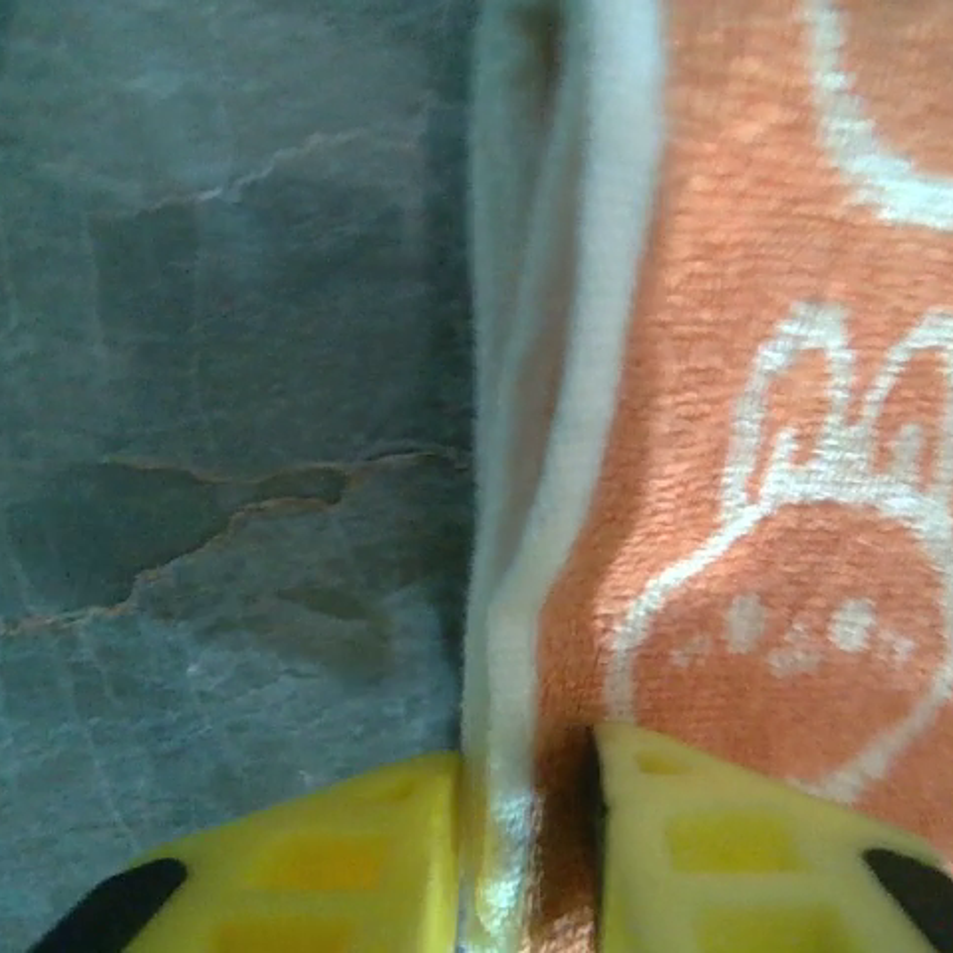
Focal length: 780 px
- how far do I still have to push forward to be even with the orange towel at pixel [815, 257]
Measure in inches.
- Roughly 0.9 inches ahead of the tips.
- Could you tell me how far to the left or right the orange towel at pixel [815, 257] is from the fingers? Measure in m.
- Should be 0.034 metres to the right.
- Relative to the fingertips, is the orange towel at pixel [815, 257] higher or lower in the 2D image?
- The orange towel at pixel [815, 257] is higher in the 2D image.
